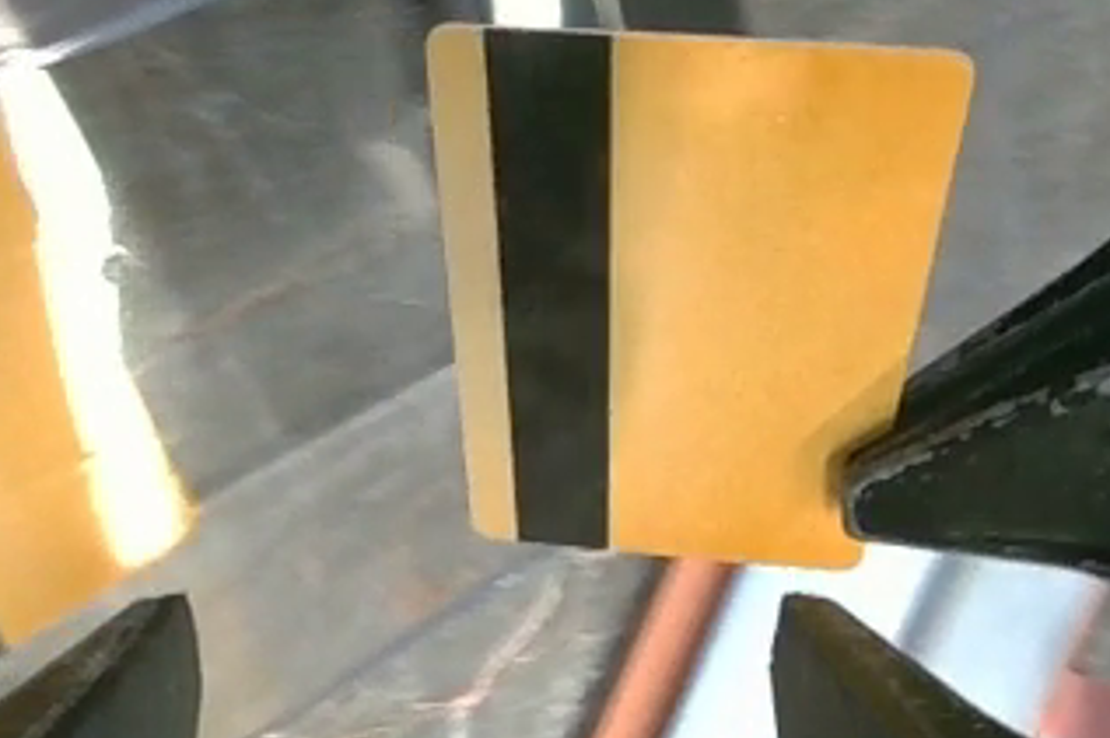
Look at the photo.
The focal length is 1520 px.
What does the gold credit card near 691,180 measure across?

Close to 2.0 in.

